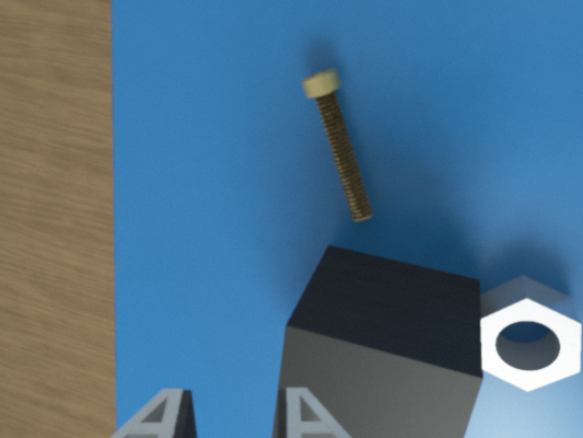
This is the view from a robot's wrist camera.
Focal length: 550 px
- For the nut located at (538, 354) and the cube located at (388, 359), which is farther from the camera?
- Ranking the nut located at (538, 354) and the cube located at (388, 359) by depth, the farther comes out as the nut.
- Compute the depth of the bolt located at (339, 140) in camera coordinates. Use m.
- The z-distance from the camera to the bolt located at (339, 140) is 0.187 m.
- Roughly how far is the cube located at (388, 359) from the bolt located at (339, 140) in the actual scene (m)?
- Measured in 3D, the distance from the cube located at (388, 359) to the bolt located at (339, 140) is 0.074 m.
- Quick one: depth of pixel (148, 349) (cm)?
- Looking through the camera, pixel (148, 349) is about 26.4 cm away.
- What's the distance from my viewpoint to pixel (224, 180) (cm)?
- The camera sees pixel (224, 180) at a depth of 21.6 cm.
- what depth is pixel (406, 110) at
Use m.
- Pixel (406, 110) lies at roughly 0.186 m from the camera.
